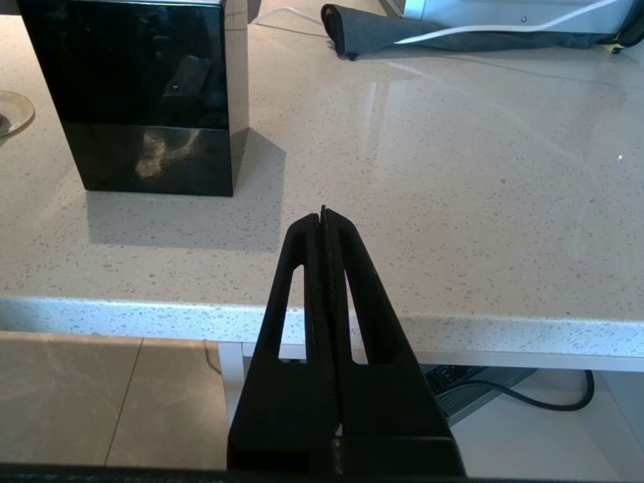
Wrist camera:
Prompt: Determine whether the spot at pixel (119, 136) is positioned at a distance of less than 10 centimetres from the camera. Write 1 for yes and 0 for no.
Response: 0

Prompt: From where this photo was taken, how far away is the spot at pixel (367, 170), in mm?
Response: The spot at pixel (367, 170) sits about 395 millimetres away.

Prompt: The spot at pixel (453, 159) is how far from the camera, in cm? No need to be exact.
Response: Maybe 42 centimetres.

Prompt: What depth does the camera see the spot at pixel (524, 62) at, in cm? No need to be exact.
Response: About 63 centimetres from the camera.

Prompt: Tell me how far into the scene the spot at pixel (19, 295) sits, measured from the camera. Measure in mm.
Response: About 260 millimetres from the camera.

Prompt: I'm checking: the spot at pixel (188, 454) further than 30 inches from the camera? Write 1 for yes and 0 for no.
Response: 1

